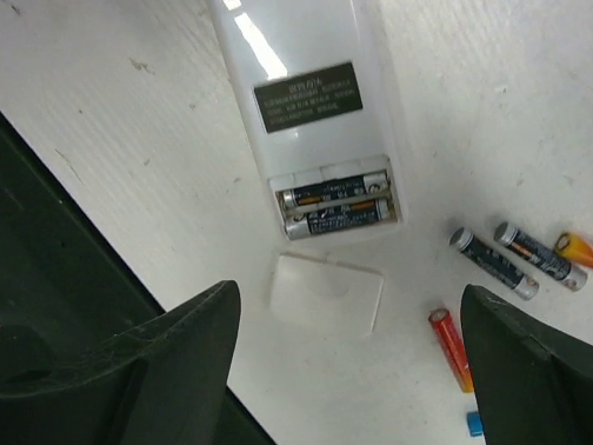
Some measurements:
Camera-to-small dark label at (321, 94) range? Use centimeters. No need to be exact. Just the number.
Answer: 16
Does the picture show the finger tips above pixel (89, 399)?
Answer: yes
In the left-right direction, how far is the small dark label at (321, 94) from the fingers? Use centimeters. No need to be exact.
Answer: 1 left
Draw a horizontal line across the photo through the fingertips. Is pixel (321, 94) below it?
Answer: no
